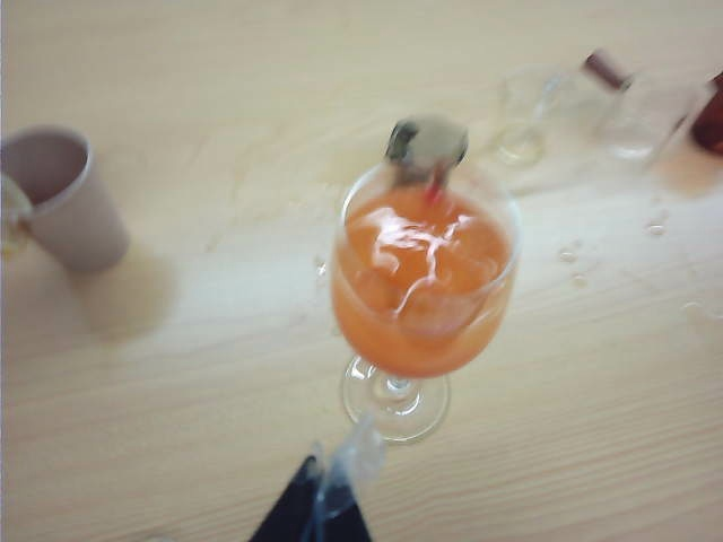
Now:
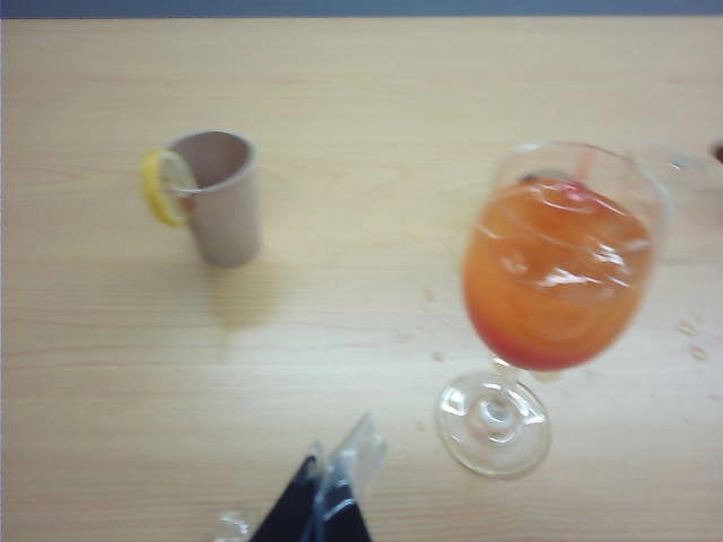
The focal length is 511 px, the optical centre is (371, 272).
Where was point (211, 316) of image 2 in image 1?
[87, 333]
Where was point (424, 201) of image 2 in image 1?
[301, 156]
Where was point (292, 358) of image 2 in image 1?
[185, 364]
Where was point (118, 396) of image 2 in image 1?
[3, 444]
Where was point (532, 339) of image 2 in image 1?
[403, 367]
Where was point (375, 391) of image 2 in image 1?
[278, 382]
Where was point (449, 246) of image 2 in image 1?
[334, 206]
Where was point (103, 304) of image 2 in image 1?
out of view
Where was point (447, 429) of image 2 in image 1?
[353, 406]
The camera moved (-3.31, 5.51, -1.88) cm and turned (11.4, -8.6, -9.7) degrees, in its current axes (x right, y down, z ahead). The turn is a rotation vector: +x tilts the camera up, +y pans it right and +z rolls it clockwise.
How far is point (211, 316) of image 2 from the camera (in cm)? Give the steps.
Match in image 1: (87, 333)
Lens distortion: small
With the camera's turn undone = (87, 333) rotated by (-11.4, 8.6, 9.7) degrees = (158, 390)
Shift in y = 390 - 316 = 74 px
Pixels from centre = 390 - 272 = 118 px
Depth = (focal length * move down - pixels from centre * move ahead) / shift = (511 * 5.51 - 118 * (-1.88)) / 74 = (2815.61 - (-221.84)) / 74 = 3037.45 / 74 = 41.0 cm
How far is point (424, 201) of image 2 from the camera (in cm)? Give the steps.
Match in image 1: (301, 156)
Lens distortion: small
With the camera's turn undone = (301, 156) rotated by (-11.4, 8.6, 9.7) degrees = (390, 256)
Shift in y = 256 - 201 = 55 px
Pixels from centre = 256 - 272 = -16 px
Depth = (focal length * move down - pixels from centre * move ahead) / shift = (511 * 5.51 - (-16) * (-1.88)) / 55 = (2815.61 - 30.08) / 55 = 2785.53 / 55 = 50.6 cm
